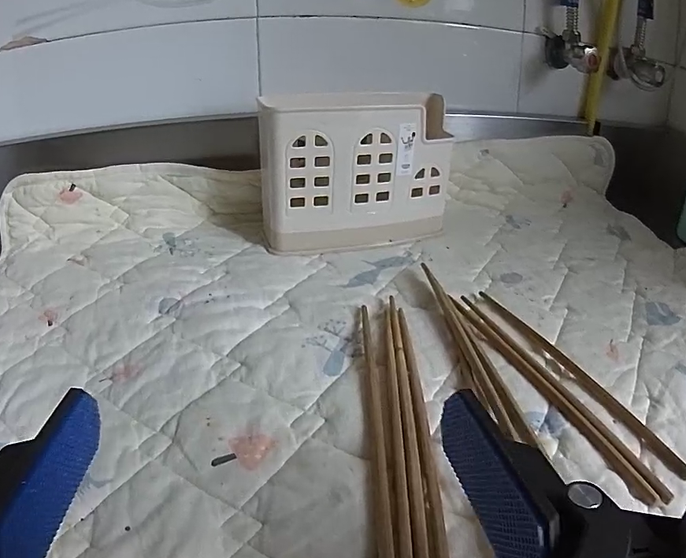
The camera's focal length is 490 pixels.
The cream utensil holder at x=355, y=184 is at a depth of 44.8 centimetres.
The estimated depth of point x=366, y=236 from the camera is 48.0 centimetres.
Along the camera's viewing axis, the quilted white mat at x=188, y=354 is 33.1 centimetres out.
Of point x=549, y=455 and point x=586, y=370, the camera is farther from point x=586, y=370.
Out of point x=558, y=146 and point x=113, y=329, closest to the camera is point x=113, y=329.
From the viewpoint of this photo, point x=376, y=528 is 22.4 centimetres away.
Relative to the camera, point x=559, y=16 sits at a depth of 52.7 centimetres.
